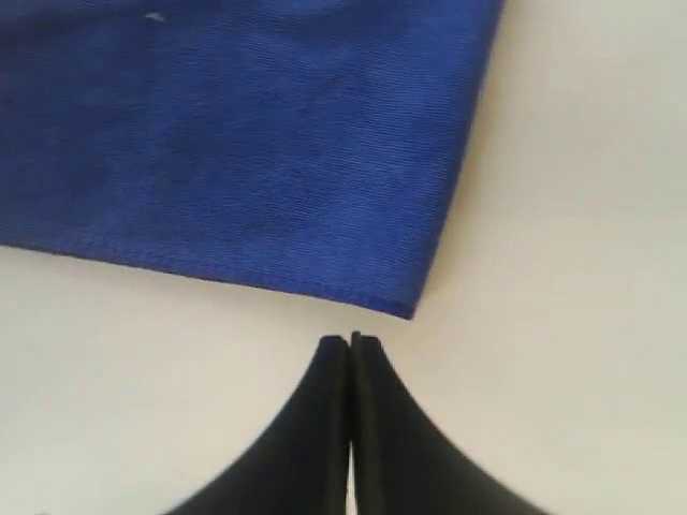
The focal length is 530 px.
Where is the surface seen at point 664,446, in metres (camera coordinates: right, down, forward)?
(0.139, 0.092, 0.230)

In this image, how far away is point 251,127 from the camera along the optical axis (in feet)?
0.737

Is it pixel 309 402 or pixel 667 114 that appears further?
pixel 667 114

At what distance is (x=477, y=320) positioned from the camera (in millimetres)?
233

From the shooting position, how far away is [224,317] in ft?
0.782

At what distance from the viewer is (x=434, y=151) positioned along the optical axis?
0.713 ft

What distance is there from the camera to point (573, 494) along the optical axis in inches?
9.17

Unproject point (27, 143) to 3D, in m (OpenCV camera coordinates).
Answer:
(-0.134, -0.039, 0.228)

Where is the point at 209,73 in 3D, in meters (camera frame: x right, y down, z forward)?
(-0.056, -0.068, 0.226)

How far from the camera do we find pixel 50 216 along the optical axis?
8.98 inches

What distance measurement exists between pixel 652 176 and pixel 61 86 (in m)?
0.256

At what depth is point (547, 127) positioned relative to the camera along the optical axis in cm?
23.1

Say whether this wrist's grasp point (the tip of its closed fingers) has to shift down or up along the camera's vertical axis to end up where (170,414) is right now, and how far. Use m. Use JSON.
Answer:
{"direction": "down", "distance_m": 0.049}

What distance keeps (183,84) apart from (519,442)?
21.3 centimetres

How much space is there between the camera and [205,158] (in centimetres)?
22.5

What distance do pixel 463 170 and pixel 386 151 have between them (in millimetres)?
38

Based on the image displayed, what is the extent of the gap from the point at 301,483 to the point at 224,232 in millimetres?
167

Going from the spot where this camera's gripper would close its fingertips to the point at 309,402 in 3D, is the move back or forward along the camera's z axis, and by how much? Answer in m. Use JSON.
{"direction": "back", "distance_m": 0.033}

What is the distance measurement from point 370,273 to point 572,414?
11.0 cm

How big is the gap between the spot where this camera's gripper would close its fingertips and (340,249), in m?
0.101

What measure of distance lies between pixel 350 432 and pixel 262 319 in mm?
151

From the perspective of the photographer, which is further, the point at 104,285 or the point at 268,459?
the point at 104,285

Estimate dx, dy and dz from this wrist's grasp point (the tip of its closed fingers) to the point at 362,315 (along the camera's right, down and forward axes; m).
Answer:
(0.008, 0.005, 0.116)

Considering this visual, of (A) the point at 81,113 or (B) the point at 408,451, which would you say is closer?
(B) the point at 408,451

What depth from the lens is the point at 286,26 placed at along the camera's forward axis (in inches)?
8.87
